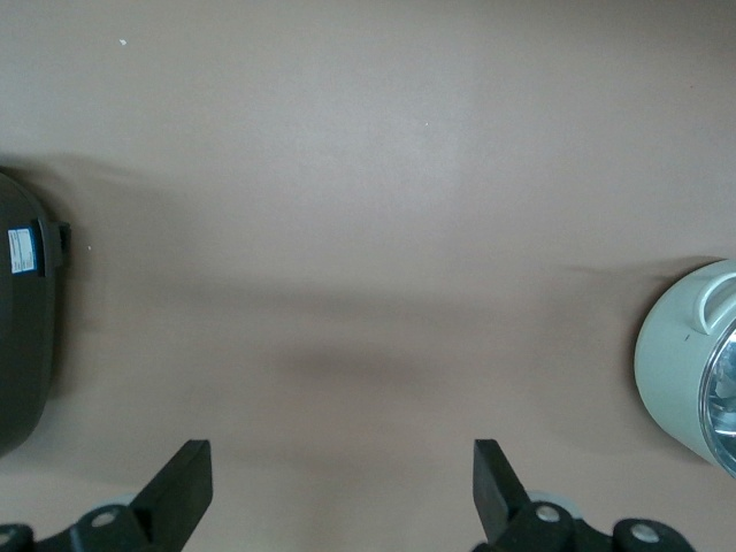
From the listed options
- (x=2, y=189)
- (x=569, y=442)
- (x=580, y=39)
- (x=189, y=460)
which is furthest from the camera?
(x=569, y=442)

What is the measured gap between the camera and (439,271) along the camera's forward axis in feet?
1.826

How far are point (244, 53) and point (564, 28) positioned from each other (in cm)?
36.9

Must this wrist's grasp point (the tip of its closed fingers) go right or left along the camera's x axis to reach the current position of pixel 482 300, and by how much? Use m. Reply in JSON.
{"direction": "right", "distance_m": 0.150}

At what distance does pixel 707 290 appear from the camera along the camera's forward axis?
18.22 inches

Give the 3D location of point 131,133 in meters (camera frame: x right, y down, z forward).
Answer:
(-0.287, -0.176, 0.529)

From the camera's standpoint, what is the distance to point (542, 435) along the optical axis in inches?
23.47

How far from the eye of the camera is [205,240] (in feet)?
1.808

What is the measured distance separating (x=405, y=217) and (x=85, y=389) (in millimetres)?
477

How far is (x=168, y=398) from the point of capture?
58.8 centimetres

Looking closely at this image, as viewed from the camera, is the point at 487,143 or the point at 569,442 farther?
the point at 569,442

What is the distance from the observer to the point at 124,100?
0.522 m

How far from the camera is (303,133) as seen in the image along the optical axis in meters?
0.528

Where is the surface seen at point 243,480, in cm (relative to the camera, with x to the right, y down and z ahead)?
(-17.6, 27.4, 60.9)

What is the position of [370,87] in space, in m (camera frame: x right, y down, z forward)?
(-0.001, -0.225, 0.519)

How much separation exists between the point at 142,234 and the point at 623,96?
0.604 meters

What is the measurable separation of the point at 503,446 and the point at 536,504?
533mm

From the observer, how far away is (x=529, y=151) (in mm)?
530

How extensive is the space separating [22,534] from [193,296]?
1.609 feet

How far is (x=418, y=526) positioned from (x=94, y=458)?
1.492 feet

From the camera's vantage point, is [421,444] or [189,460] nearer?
[189,460]

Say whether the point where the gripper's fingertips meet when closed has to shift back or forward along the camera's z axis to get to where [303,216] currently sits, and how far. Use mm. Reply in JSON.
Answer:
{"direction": "forward", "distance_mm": 381}

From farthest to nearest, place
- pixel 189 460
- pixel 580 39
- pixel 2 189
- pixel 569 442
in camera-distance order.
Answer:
pixel 569 442
pixel 580 39
pixel 2 189
pixel 189 460

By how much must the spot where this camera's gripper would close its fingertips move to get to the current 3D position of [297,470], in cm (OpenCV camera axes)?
(-9.1, 19.7, 44.2)

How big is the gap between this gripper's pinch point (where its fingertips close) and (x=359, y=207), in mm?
408

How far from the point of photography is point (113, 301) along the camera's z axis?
56.5cm
